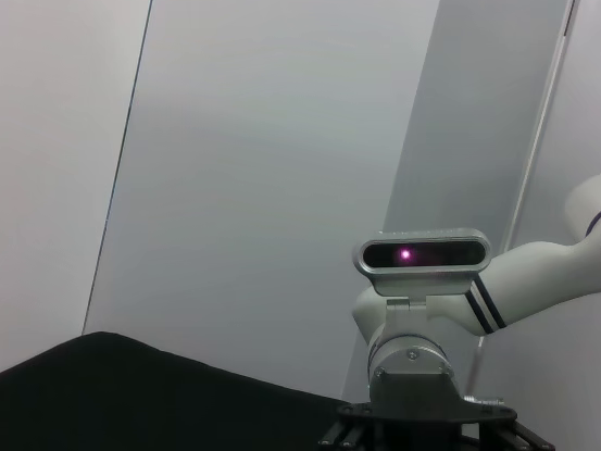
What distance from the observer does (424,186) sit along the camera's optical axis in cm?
155.8

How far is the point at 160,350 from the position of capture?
94.1cm

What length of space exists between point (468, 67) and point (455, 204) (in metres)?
0.310

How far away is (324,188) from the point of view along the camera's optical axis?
0.920 metres

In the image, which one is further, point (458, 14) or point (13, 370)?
point (458, 14)

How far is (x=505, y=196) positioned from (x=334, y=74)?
2.396 feet

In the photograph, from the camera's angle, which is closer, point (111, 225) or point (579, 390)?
point (111, 225)

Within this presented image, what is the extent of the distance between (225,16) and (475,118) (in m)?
0.781

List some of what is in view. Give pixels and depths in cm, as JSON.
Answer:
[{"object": "tablecloth", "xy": [103, 402], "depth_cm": 74.3}]

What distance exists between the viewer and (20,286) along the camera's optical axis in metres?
0.743

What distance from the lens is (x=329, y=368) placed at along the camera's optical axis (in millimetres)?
958

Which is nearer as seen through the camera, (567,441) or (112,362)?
(112,362)

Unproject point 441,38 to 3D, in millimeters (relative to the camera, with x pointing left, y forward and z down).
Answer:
(-323, 1541, -429)

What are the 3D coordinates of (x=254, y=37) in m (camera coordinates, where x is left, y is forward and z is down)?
(0.063, 0.914, -0.259)

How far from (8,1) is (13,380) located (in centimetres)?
40.8

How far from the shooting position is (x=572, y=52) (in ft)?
4.735

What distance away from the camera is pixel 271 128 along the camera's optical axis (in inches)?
36.09

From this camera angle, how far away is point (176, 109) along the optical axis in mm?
918
